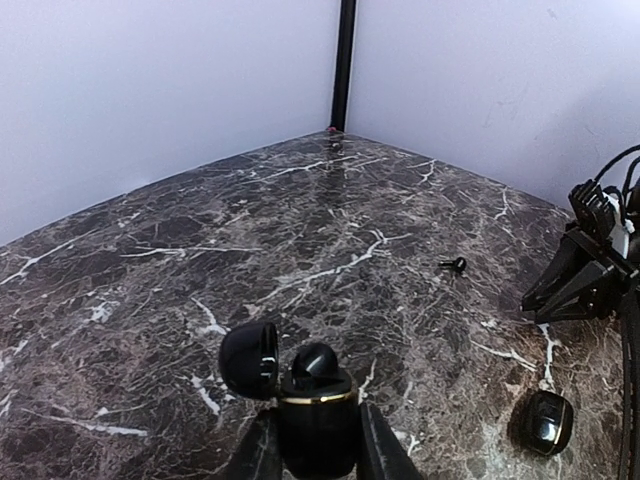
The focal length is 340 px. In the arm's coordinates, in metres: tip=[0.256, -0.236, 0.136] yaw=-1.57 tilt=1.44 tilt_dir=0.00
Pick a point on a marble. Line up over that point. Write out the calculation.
Marble: at (318, 234)
Going straight down, the gripper lands at: (320, 423)
Error right in the picture: about 0.010 m
Error up in the picture: about 0.316 m
Picture right, in the arm's axes = (cos(yaw), sin(yaw)) = (cos(-1.57), sin(-1.57)) = (0.001, -1.000)
Picture up, in the arm's axes = (-sin(yaw), cos(yaw)) = (1.000, 0.001)
Move = error right * picture right + error up * picture up = 0.010 * (0.001, -1.000) + 0.316 * (1.000, 0.001) = (0.316, -0.010) m
New position = tip + move = (0.256, -0.236) + (0.316, -0.010) = (0.572, -0.246) m
Distance to move = sqrt(0.316^2 + (-0.010)^2) = 0.316 m
Lined up before the move (within 0.02 m)? 0.316 >= 0.02, so no
